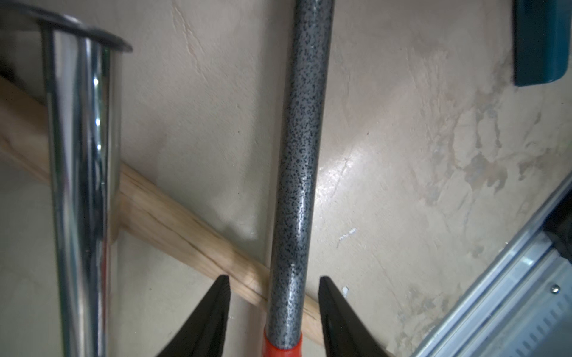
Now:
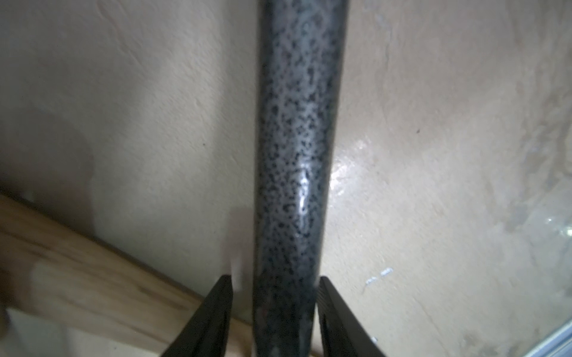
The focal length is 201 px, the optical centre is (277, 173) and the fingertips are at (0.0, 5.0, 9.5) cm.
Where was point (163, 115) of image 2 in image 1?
[216, 112]
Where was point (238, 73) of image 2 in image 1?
[263, 91]
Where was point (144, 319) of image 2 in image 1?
[197, 238]
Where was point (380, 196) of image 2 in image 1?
[347, 174]
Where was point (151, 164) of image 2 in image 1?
[203, 142]
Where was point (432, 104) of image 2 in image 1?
[374, 118]
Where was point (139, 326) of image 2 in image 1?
[194, 243]
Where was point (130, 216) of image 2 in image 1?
[182, 177]
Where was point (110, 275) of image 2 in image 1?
[174, 210]
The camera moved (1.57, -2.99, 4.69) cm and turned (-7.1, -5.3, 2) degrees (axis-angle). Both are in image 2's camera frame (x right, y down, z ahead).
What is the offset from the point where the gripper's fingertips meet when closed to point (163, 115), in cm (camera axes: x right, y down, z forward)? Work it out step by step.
In image 1: (216, 112)
Lens distortion: small
With the camera's turn undone = (216, 112) rotated by (7.1, 5.3, -2) degrees = (231, 87)
Parallax in x = 231 - 163 = 68 px
Pixels from centre = 231 - 277 = -46 px
Depth = (focal length × move right - pixels from centre × move ahead) / parallax = (201 × 1.57 - (-46) × 4.69) / 68 = (315.57 - (-215.74)) / 68 = 531.31 / 68 = 7.8 cm
Right of the camera ≈ -4.4 cm
Down from the camera ≈ -2.1 cm
Offset = (right, down, depth) - fingertips = (-4.4, -2.1, 7.8) - (0.0, 5.0, 9.5) = (-4.4, -7.1, -1.7) cm
Between the fingers? no
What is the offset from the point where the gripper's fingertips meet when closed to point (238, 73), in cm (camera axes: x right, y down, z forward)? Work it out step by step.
In image 1: (263, 91)
Lens distortion: small
With the camera's turn undone = (263, 91) rotated by (7.1, 5.3, -2) degrees = (278, 61)
Parallax in x = 278 - 238 = 40 px
Pixels from centre = 278 - 277 = 1 px
Depth = (focal length × move right - pixels from centre × move ahead) / parallax = (201 × 1.57 - 1 × 4.69) / 40 = (315.57 - 4.69) / 40 = 310.88 / 40 = 7.8 cm
Right of the camera ≈ -1.5 cm
Down from the camera ≈ -3.6 cm
Offset = (right, down, depth) - fingertips = (-1.5, -3.6, 7.8) - (0.0, 5.0, 9.5) = (-1.5, -8.6, -1.7) cm
Between the fingers? no
